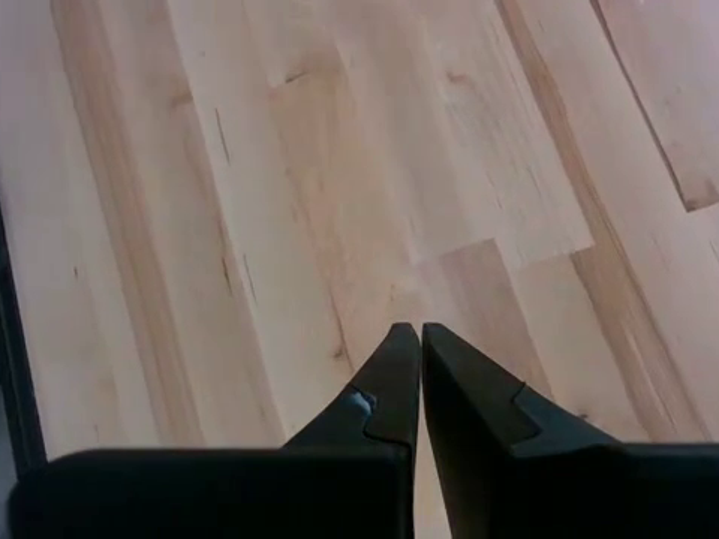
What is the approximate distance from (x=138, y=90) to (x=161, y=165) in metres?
0.05

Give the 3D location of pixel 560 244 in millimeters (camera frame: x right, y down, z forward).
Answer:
(98, -12, 233)

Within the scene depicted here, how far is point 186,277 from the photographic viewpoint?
0.908ft

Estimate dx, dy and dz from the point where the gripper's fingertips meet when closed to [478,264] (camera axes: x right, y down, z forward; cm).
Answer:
(4.4, -2.1, 13.2)

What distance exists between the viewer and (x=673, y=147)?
0.23 metres

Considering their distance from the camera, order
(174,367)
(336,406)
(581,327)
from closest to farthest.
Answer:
(336,406), (581,327), (174,367)

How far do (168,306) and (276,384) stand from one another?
77 mm

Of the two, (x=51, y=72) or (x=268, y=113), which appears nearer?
(x=268, y=113)

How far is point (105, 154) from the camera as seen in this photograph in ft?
0.98

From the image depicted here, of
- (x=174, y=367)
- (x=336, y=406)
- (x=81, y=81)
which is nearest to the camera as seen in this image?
(x=336, y=406)

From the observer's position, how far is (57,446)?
11.17 inches

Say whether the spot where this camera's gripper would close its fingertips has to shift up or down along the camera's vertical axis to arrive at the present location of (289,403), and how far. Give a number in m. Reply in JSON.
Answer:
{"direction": "down", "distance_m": 0.051}

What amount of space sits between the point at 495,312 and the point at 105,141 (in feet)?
0.81

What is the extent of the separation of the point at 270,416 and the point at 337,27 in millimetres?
216

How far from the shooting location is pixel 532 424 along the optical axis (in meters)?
0.06

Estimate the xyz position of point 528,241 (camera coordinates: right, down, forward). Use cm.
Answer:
(8.3, -1.4, 23.7)

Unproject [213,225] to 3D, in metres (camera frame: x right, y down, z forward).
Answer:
(-0.081, -0.025, 0.276)

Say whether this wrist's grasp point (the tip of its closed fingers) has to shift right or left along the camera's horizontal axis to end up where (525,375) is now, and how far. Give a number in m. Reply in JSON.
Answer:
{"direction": "right", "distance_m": 0.064}

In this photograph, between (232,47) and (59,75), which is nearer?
(232,47)

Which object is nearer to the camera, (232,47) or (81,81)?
(232,47)

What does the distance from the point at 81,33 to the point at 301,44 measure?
14.8cm

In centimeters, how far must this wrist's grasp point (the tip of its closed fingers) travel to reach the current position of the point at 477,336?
13.6

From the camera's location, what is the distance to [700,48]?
227mm

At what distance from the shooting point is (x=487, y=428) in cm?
6.4

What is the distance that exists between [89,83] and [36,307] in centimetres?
14.0

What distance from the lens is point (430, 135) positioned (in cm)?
25.4

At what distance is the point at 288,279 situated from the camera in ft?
0.86
